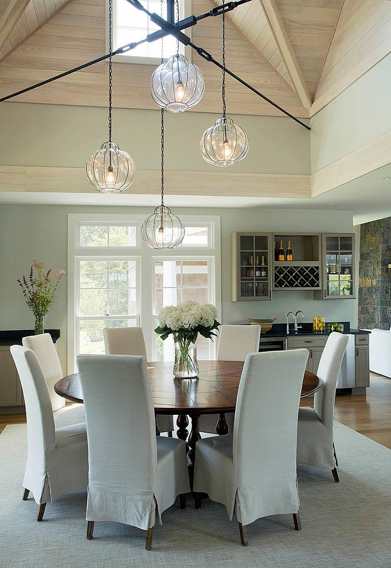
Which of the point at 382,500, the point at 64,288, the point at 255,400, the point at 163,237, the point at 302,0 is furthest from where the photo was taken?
the point at 64,288

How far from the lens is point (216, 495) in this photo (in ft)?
9.30

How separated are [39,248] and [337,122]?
3818mm

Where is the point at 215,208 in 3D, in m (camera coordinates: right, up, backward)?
(0.27, 1.02, -6.48)

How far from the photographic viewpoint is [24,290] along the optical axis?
5.80 m

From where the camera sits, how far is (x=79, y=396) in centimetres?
295

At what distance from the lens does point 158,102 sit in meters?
2.90

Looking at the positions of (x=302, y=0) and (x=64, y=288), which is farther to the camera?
(x=64, y=288)

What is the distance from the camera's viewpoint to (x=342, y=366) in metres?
6.05

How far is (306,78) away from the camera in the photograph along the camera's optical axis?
18.1 ft

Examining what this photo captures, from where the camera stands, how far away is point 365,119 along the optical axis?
4.62 metres

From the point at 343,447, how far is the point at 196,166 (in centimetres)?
335

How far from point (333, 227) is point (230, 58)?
2.67 meters

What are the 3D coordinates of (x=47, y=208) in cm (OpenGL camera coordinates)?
(-186, 95, -606)

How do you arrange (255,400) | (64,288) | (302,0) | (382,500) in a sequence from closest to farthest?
(255,400), (382,500), (302,0), (64,288)

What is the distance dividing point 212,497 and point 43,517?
1.05 metres

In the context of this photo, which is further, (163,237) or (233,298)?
(233,298)

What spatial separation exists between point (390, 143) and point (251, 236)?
2.38m

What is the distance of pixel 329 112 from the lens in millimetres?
5301

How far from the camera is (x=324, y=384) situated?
3.47 metres

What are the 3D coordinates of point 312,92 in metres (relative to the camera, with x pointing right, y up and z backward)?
(1.38, 2.24, -5.64)

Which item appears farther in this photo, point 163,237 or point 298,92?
point 298,92

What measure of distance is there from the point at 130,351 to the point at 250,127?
300 cm
